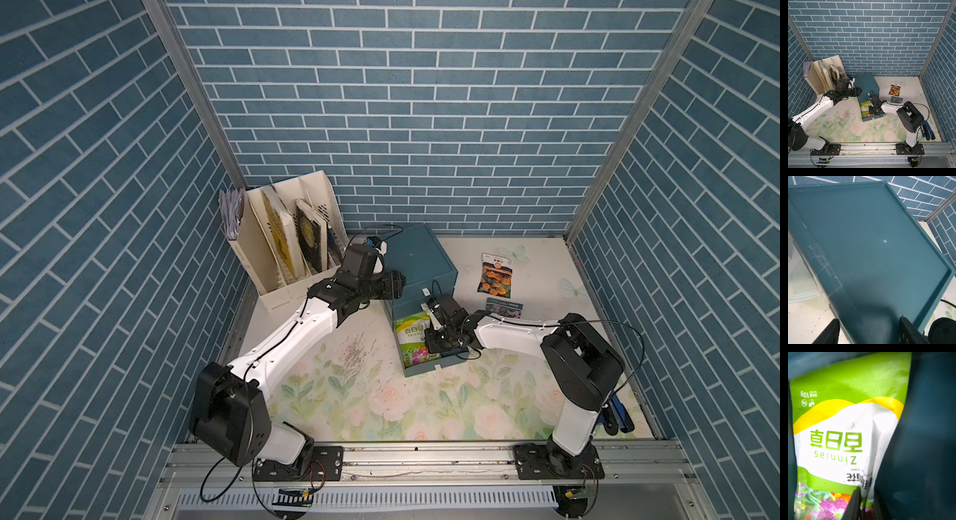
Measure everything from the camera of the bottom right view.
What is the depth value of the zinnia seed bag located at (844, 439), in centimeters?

8

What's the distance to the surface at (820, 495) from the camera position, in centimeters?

9

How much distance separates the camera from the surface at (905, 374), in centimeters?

7

